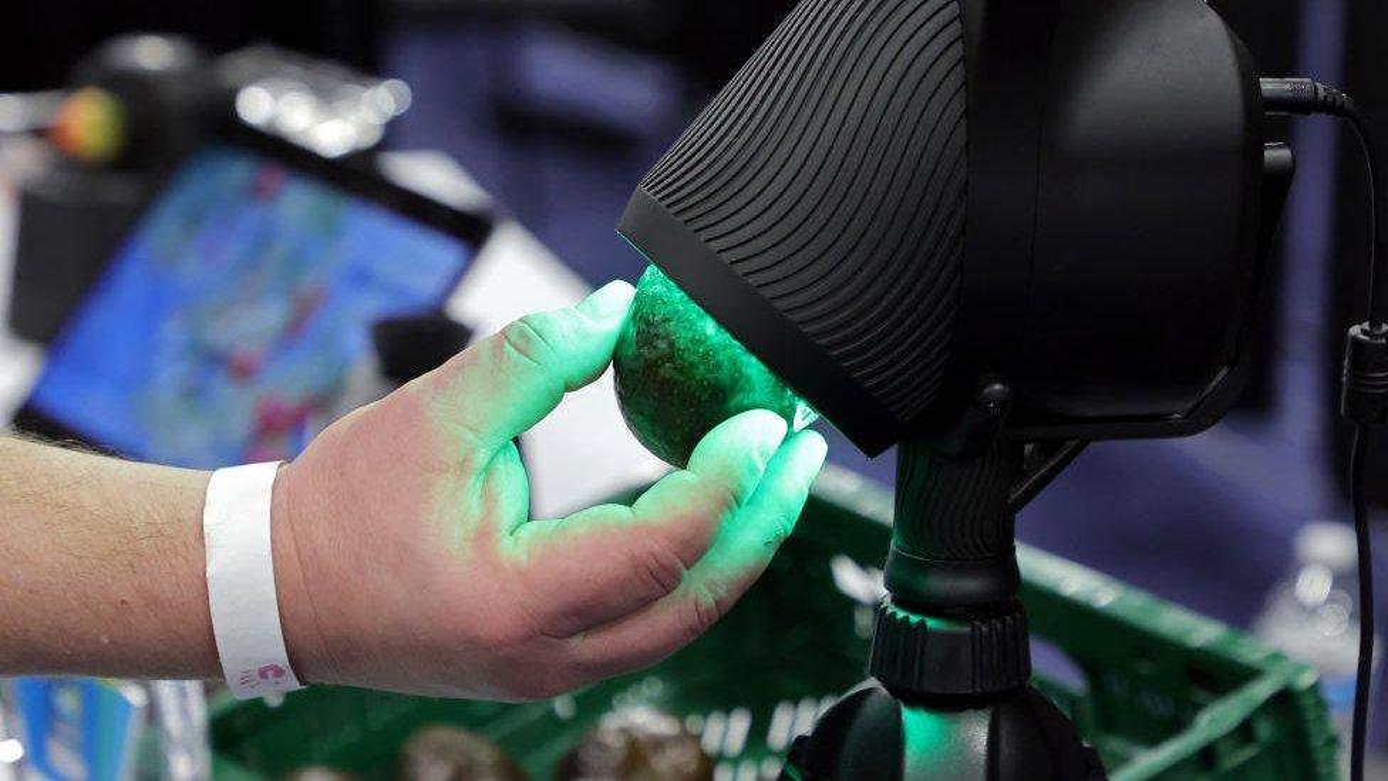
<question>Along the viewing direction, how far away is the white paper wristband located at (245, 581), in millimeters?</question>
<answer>676 millimeters.</answer>
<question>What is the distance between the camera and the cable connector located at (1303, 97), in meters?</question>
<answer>0.636 meters.</answer>
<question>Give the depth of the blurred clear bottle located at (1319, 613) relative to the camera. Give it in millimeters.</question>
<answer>1588 millimeters.</answer>
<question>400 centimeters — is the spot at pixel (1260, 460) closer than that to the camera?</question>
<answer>Yes.</answer>
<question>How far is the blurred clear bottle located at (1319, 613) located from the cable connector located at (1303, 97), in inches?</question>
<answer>39.8 inches.</answer>
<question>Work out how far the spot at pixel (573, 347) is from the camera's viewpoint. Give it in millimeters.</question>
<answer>674 millimeters.</answer>
